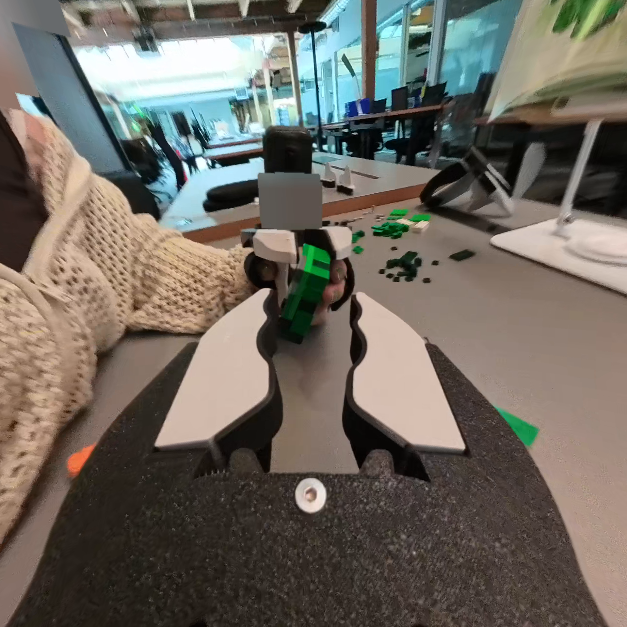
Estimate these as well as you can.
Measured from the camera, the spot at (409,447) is 6.2 cm away.
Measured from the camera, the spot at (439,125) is 282.6 cm away.
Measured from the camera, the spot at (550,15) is 28.9 cm away.
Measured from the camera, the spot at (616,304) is 26.2 cm away.
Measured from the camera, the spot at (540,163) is 195.9 cm away.
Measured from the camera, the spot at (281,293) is 19.9 cm away.
